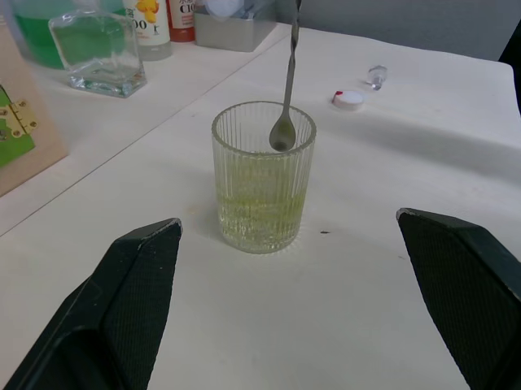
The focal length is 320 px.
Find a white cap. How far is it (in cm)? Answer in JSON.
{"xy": [350, 101], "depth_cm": 41.3}
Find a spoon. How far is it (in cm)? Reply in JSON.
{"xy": [282, 136], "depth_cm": 23.7}
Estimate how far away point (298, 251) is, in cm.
25.2
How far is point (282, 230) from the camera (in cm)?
24.6
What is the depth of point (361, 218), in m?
0.277
